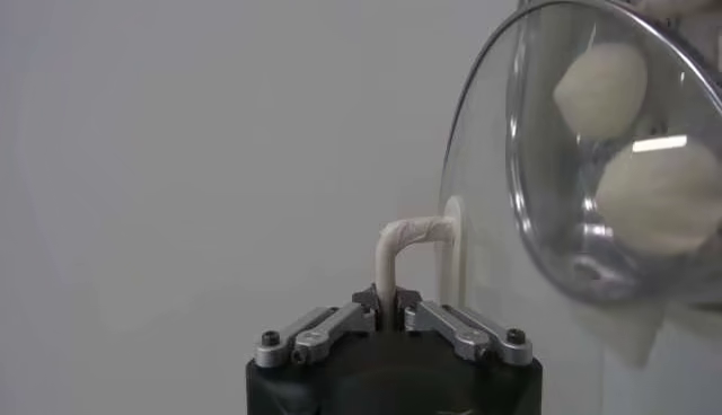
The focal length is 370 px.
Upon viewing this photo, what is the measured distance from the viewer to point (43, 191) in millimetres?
540

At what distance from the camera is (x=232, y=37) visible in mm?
540

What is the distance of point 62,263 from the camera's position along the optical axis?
54.3 centimetres

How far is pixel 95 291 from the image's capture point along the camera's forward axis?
1.797 feet

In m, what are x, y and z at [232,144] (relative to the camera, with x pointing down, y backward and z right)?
(-0.095, -0.548, -0.192)

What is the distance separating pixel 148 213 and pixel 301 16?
0.370m

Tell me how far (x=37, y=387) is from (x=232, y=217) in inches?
15.17

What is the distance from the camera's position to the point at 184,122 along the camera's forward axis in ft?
1.782

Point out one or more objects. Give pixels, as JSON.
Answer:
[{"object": "handle", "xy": [407, 238]}, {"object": "cover", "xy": [496, 147]}]

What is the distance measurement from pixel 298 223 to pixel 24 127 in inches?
16.63

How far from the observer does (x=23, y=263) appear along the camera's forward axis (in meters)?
0.542

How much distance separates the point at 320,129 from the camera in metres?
0.553

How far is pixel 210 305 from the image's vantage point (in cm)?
55.2

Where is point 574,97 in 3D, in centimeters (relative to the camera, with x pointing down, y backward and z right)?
(-9.0, -29.9, 17.2)

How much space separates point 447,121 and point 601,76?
28.1 cm
